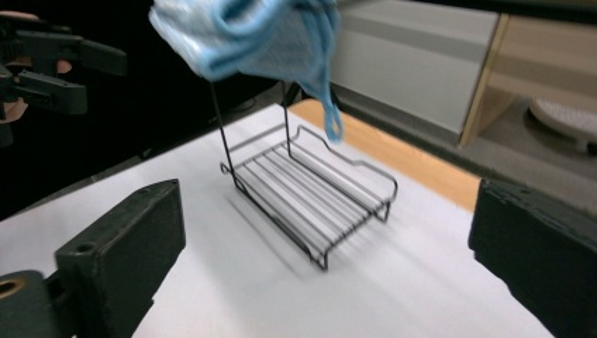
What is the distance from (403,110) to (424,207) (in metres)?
1.343

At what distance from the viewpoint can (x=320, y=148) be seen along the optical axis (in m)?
0.525

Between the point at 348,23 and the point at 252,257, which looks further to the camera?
the point at 348,23

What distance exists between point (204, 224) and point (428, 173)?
1.145 ft

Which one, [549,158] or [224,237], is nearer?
[224,237]

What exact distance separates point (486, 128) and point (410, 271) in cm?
157.1

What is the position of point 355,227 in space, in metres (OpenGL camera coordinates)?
(0.068, -0.069, -0.359)

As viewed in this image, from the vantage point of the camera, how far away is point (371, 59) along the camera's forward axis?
1.642 m

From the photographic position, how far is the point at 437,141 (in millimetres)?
1548

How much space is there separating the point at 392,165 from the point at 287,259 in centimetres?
25.0

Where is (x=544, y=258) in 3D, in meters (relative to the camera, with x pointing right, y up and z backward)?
(0.055, -0.020, -0.068)

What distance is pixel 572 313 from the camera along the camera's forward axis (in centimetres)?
6.3

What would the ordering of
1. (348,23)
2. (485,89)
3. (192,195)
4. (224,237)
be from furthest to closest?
(348,23)
(485,89)
(192,195)
(224,237)

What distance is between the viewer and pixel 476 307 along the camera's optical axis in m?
0.304

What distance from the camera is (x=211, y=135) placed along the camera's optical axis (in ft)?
1.899

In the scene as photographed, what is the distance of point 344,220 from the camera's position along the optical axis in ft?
1.313

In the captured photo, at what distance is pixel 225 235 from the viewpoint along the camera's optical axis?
0.394 metres

